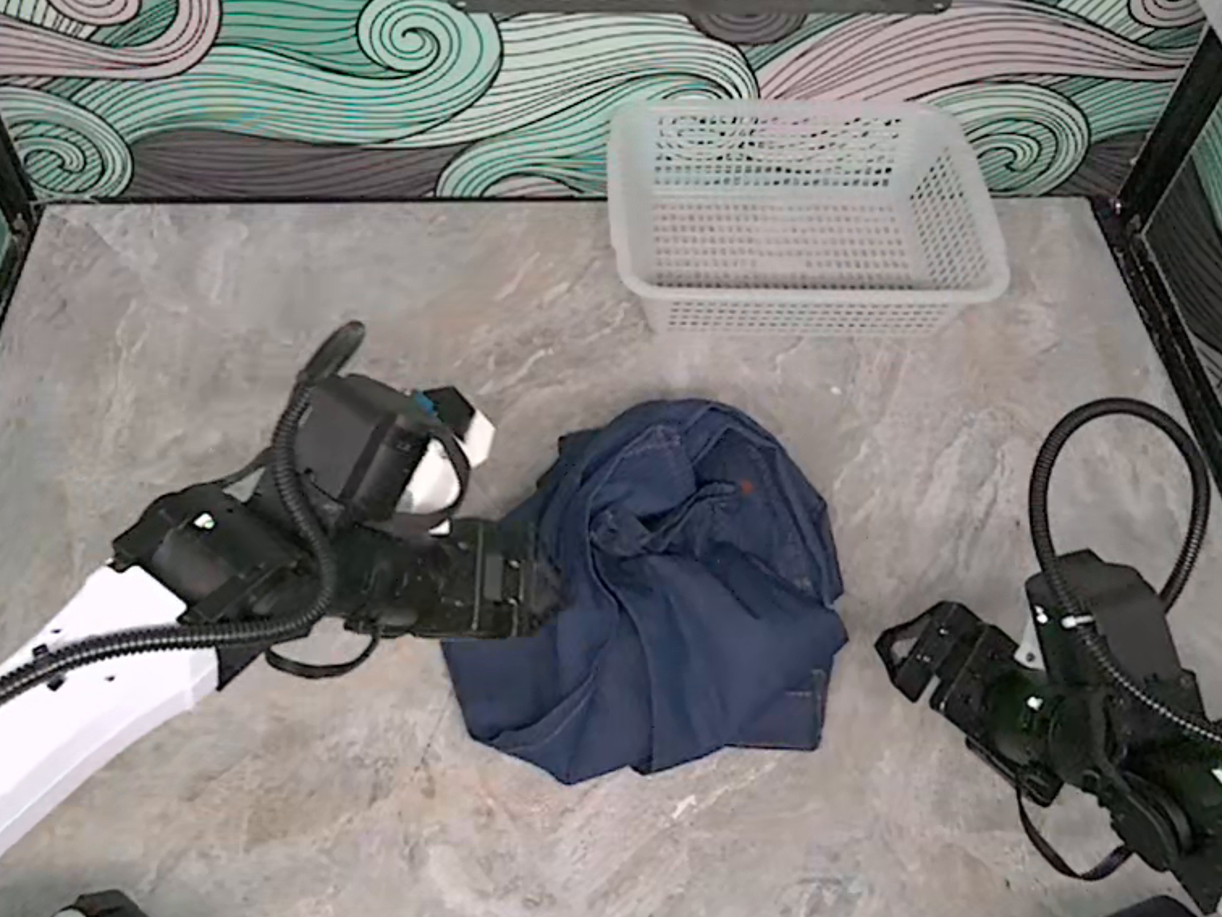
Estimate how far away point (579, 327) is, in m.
1.146
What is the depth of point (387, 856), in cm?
82.5
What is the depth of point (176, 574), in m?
0.530
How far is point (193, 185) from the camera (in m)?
1.279
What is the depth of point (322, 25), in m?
1.129
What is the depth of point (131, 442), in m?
1.055
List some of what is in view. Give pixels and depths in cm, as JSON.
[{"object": "white perforated plastic basket", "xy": [731, 215], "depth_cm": 123.9}]
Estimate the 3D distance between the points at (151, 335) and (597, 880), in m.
0.640
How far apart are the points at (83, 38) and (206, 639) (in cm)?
79.8
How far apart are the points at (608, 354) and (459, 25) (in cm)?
35.1
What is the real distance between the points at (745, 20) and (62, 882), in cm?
91.6
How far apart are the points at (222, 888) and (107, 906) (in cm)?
15.3
